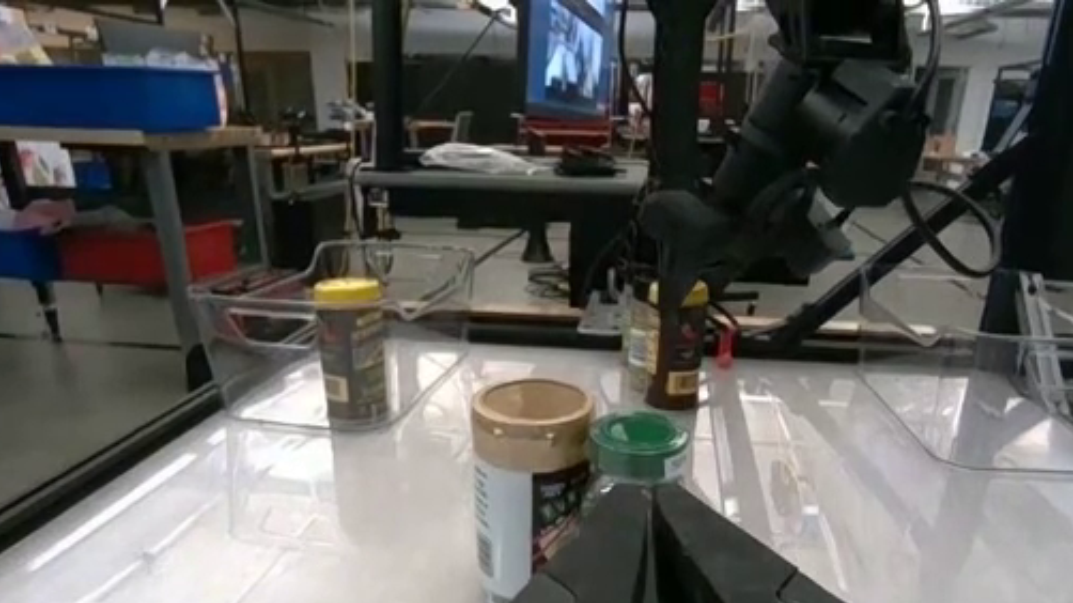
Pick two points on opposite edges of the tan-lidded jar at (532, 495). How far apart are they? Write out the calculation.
True size ≈ 4.9 cm
Endpoints: (475, 495), (582, 495)
Apparent size = 582 − 475 = 107 px
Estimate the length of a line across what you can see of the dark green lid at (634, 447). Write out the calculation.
True size ≈ 4.0 cm
Endpoints: (591, 447), (687, 447)
Apparent size = 687 − 591 = 96 px
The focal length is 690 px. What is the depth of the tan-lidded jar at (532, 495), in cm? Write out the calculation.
Distance from the camera = focal length × true size / apparent size = 690 × 4.9 / 107 = 31.6 cm
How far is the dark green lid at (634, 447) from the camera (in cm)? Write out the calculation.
Distance from the camera = focal length × true size / apparent size = 690 × 4.0 / 96 = 28.8 cm
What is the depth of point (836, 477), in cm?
51.0
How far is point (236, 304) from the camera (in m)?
0.530
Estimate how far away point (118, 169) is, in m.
2.934
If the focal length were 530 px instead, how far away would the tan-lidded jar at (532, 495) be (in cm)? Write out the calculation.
Distance from the camera = focal length × true size / apparent size = 530 × 4.9 / 107 = 24.3 cm
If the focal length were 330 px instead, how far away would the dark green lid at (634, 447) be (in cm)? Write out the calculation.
Distance from the camera = focal length × true size / apparent size = 330 × 4.0 / 96 = 13.8 cm
